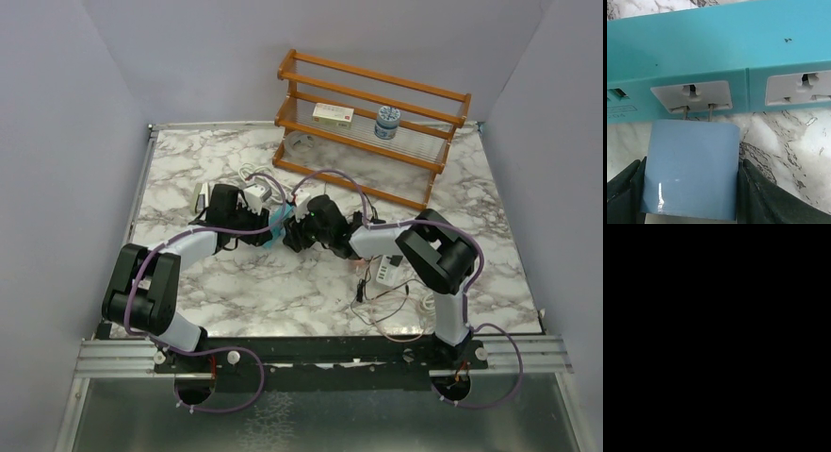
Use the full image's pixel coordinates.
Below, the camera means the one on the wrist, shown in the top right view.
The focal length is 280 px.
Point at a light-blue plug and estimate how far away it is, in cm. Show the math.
Pixel: (689, 170)
Edges: (687, 216), (694, 121)
Span in pixels = sqrt((694 - 687)**2 + (216 - 121)**2) = 95 px
Real span ~ 4.1 cm
Depth = focal length * real span / span in pixels = 280 * 4.1 / 95 = 12.1 cm
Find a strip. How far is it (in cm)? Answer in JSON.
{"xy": [709, 43], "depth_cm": 11.0}
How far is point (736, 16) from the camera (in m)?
0.111
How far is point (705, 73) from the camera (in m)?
0.108
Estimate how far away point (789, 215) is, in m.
0.076
